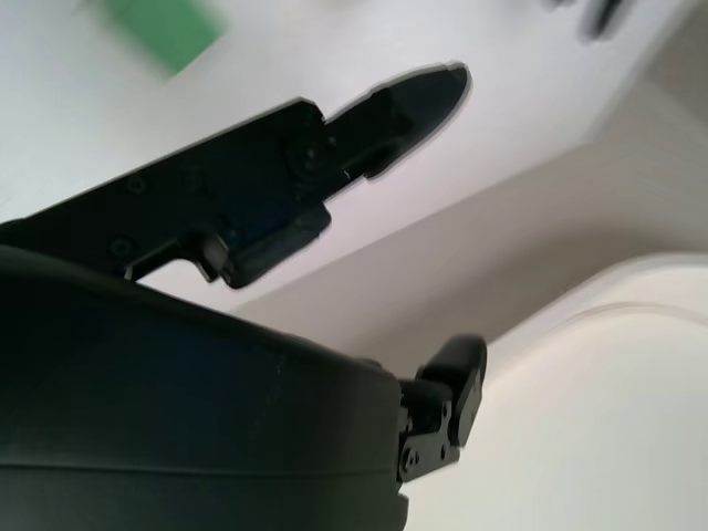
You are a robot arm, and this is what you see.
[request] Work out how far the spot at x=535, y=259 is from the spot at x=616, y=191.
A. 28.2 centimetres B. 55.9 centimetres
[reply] A
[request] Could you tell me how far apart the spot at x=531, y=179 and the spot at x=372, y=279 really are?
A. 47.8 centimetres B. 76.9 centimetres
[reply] A
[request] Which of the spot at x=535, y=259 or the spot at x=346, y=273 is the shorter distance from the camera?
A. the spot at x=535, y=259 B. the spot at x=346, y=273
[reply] B
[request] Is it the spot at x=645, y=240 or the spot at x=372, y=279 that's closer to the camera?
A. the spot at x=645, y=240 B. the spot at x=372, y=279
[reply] B
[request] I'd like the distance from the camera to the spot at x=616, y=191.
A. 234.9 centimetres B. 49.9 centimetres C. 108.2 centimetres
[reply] C
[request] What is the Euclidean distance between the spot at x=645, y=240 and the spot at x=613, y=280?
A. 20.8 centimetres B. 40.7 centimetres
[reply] A
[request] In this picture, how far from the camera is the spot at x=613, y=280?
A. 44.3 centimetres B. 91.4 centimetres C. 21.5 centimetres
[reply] B
